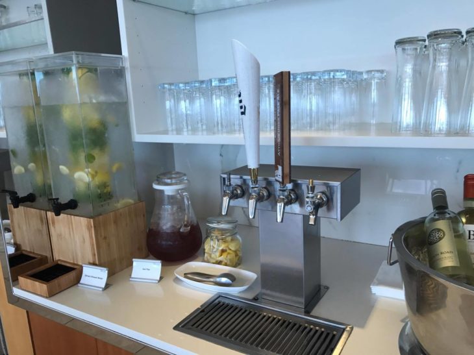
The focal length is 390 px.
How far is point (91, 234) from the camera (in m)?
1.31
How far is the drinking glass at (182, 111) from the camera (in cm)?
140.4
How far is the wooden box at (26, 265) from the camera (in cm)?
140.3
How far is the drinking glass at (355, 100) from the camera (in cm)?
114.2
